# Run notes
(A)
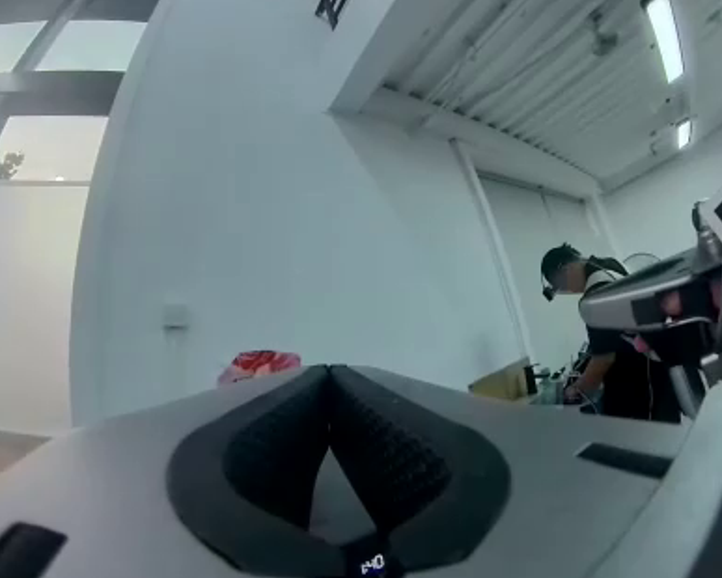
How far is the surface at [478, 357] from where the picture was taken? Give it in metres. 1.69
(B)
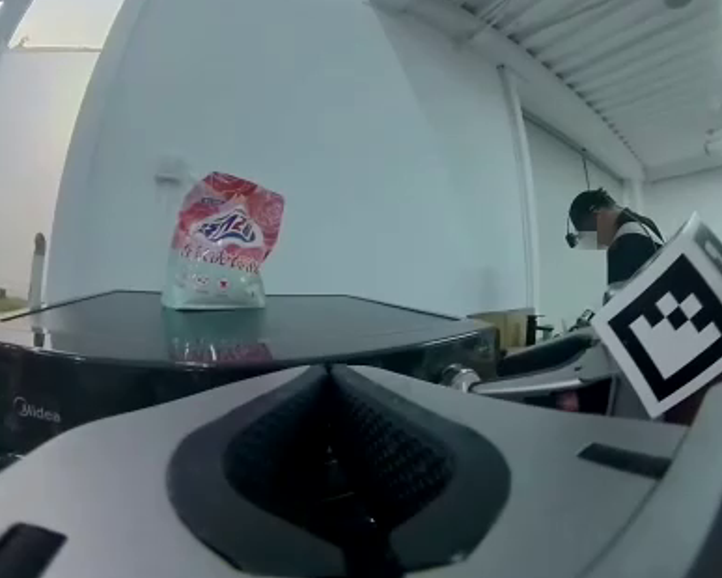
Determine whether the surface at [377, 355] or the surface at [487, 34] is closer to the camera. surface at [377, 355]
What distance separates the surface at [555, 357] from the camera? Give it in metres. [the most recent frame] 0.24
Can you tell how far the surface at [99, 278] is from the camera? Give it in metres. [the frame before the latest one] 0.79
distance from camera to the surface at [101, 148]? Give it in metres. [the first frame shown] 0.83
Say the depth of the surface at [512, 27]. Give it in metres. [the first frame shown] 1.29
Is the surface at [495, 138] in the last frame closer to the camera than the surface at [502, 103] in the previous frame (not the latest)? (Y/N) Y.
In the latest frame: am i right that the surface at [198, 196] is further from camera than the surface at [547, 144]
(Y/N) N.
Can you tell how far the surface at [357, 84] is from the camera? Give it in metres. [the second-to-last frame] 1.37
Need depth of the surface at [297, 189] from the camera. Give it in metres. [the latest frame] 1.00
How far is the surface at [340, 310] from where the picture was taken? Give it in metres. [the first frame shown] 1.28
